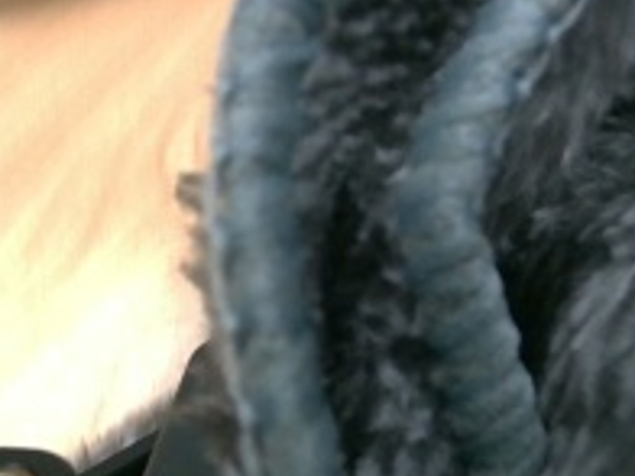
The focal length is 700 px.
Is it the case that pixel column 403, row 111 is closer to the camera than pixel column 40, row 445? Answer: yes
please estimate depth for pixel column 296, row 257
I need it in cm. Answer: around 6.4 centimeters
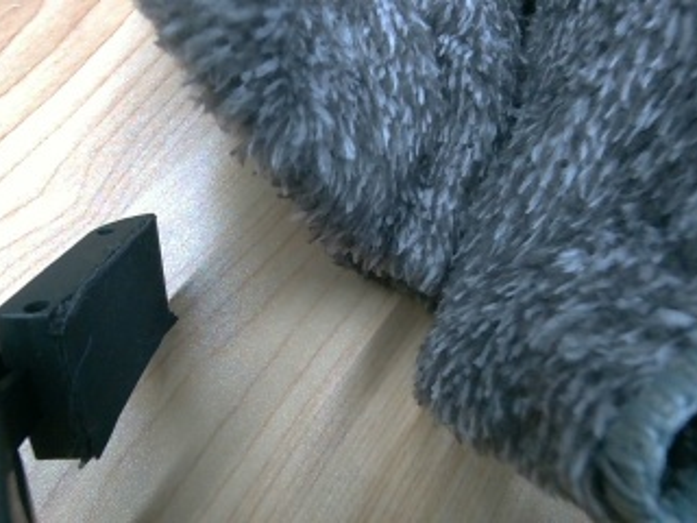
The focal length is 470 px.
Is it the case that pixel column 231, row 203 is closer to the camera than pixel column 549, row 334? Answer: no
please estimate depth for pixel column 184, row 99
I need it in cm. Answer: around 12.2 centimeters
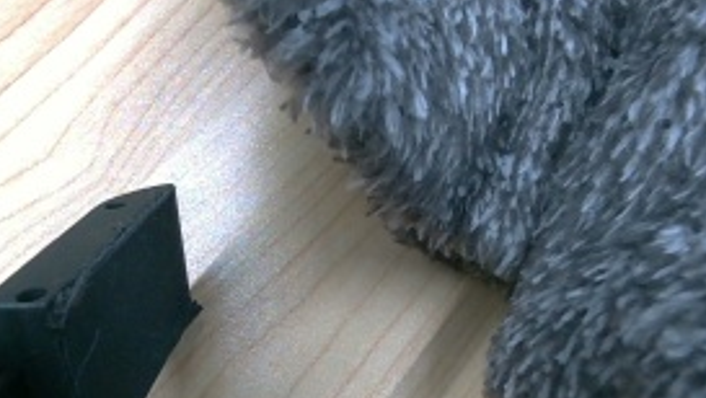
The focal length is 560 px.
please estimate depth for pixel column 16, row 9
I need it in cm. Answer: around 13.1 centimeters
